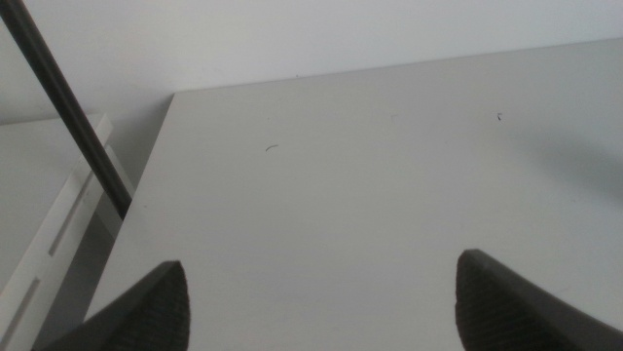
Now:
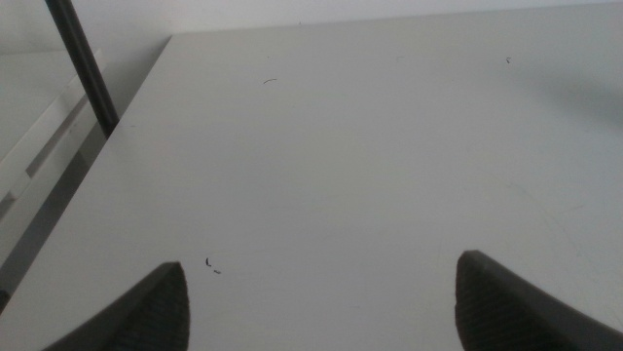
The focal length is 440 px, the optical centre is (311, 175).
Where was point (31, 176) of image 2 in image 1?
[52, 255]
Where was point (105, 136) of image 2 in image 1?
[120, 217]
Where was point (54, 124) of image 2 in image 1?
[69, 201]
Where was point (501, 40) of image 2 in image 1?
[492, 91]
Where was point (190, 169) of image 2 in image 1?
[202, 256]
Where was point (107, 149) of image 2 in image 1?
[123, 235]
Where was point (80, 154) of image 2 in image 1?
[94, 219]
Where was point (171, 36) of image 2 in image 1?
[174, 94]
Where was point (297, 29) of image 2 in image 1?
[294, 82]
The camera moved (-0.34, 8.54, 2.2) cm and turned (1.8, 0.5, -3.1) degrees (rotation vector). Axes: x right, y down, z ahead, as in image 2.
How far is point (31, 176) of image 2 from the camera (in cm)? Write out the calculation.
Same point in image 1: (52, 255)
Lens distortion: small
With the camera's turn undone = (52, 255) rotated by (-1.8, -0.5, 3.1) degrees = (41, 255)
Parallax in y = 255 - 176 = 79 px
Pixels from centre = 255 - 175 = 80 px
Depth = (focal length * move down - pixels from centre * move ahead) / parallax = (440 * 8.54 - 80 * 2.2) / 79 = (3757.6 - 176) / 79 = 3581.6 / 79 = 45.3 cm
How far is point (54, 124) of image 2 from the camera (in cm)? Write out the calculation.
Same point in image 1: (69, 201)
Lens distortion: small
With the camera's turn undone = (69, 201) rotated by (-1.8, -0.5, 3.1) degrees = (62, 202)
Parallax in y = 202 - 124 = 78 px
Pixels from centre = 202 - 175 = 27 px
Depth = (focal length * move down - pixels from centre * move ahead) / parallax = (440 * 8.54 - 27 * 2.2) / 78 = (3757.6 - 59.4) / 78 = 3698.2 / 78 = 47.4 cm
